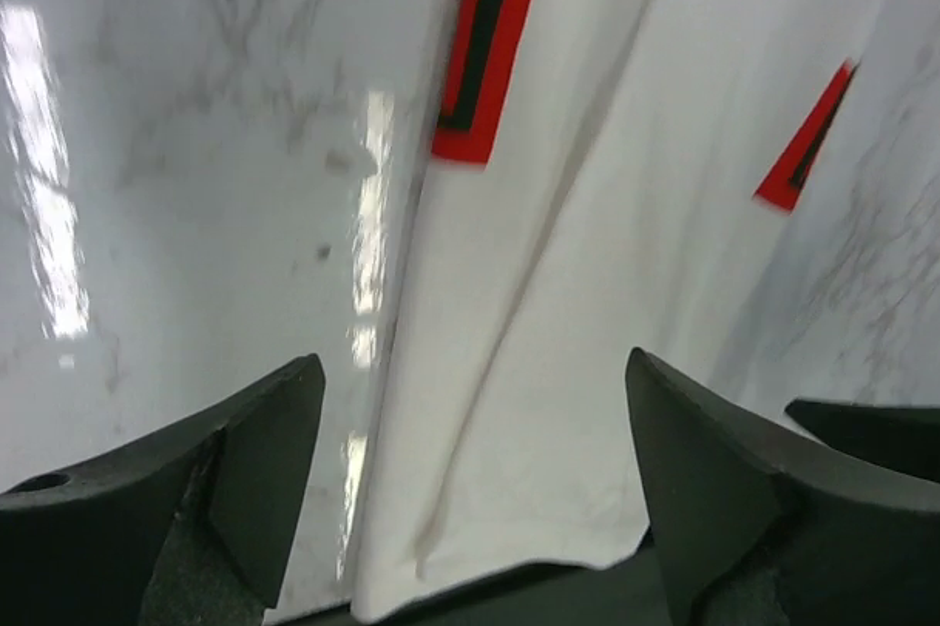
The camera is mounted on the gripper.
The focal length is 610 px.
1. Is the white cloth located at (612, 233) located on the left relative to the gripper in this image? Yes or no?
No
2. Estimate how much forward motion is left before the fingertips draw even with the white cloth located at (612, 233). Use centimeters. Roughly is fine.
Approximately 12 centimeters
